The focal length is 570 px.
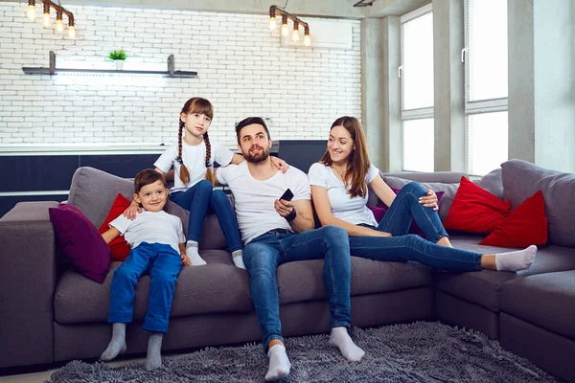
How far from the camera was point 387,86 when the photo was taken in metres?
7.80

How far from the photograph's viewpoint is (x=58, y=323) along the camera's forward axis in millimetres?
2553

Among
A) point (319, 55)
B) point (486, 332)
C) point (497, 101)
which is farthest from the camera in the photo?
point (319, 55)

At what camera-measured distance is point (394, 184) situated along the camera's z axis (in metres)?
3.77

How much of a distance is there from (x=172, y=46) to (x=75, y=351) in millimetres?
5470

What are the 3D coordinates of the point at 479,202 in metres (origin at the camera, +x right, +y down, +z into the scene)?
(1.19, 0.07, 3.54)

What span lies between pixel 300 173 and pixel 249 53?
15.7 feet

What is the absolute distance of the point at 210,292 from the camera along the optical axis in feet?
8.75

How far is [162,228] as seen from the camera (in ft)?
9.82

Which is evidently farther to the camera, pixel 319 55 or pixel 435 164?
pixel 319 55

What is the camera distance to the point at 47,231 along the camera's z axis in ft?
8.36

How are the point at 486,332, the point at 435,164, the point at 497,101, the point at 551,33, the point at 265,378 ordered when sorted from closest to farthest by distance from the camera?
the point at 265,378 → the point at 486,332 → the point at 551,33 → the point at 497,101 → the point at 435,164

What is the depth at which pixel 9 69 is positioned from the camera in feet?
22.4

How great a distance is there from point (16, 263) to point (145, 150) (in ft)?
12.3

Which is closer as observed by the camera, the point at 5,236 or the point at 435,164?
the point at 5,236

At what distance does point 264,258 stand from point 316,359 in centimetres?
52

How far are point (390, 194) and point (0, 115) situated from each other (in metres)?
5.41

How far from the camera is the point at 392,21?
304 inches

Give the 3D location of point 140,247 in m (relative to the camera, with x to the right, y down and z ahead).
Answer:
(-0.72, 0.27, 2.79)

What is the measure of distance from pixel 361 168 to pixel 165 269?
49.0 inches

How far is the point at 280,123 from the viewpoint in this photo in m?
7.86

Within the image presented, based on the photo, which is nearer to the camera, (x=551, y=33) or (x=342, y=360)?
(x=342, y=360)

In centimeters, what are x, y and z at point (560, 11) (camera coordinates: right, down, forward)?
(226, -150, 474)
